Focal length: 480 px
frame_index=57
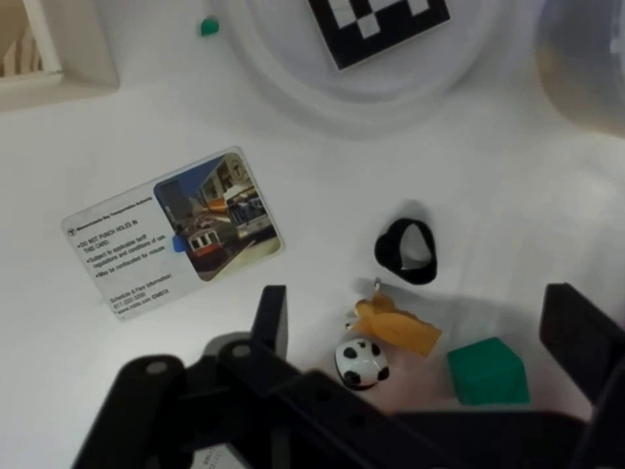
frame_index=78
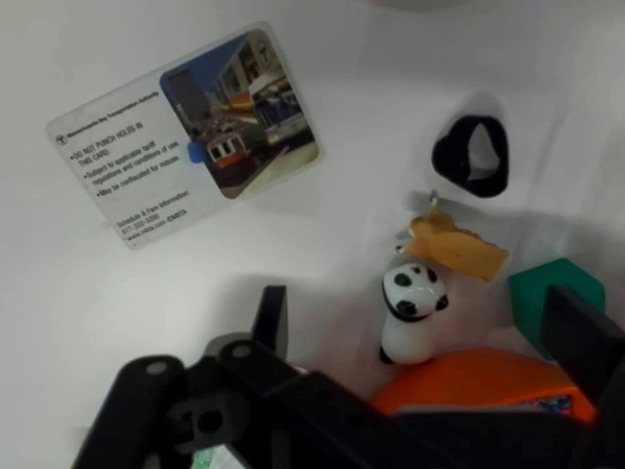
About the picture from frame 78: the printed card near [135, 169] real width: 5.4 centimetres
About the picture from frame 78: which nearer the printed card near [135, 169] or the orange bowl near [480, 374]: the printed card
